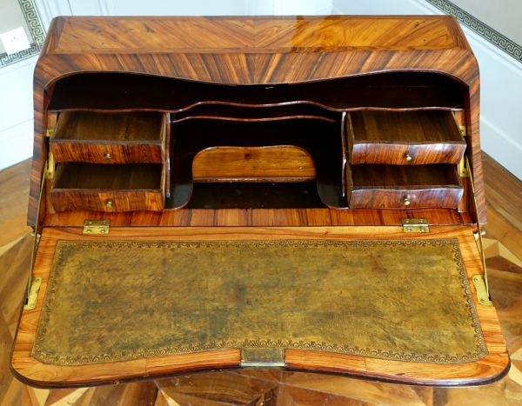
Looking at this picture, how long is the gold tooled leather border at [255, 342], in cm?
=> 72
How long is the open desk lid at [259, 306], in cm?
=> 81
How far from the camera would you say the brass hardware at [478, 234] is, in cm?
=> 142
